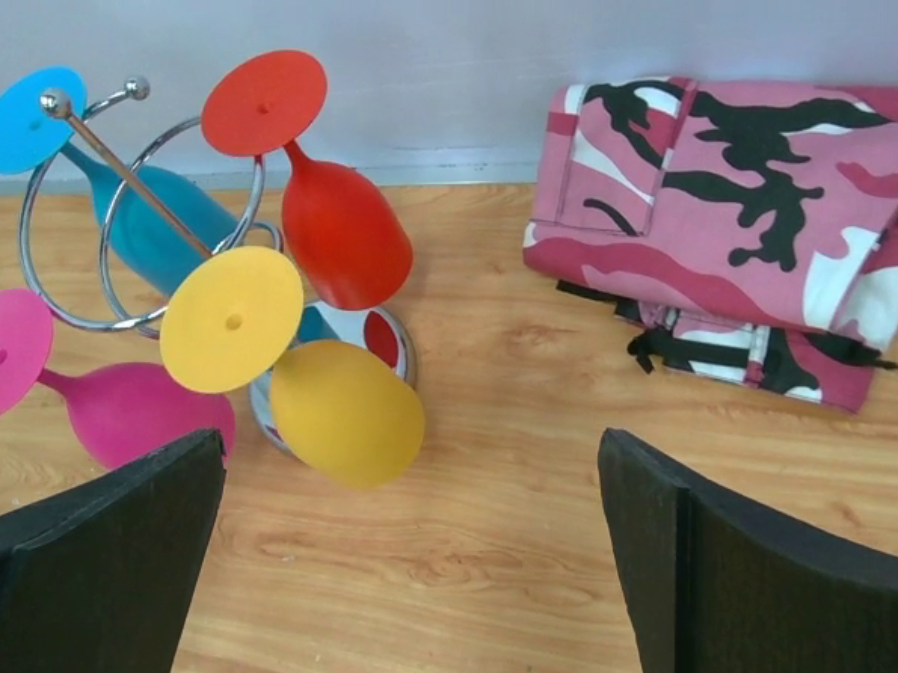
Query: Is the rack @ (126, 172) leftwards compared to the claw?
a: No
b: Yes
Result: b
Query: What distance separates the rack @ (126, 172) from the camera?
a: 0.052 meters
b: 0.336 meters
c: 0.097 meters
d: 0.181 meters
Result: b
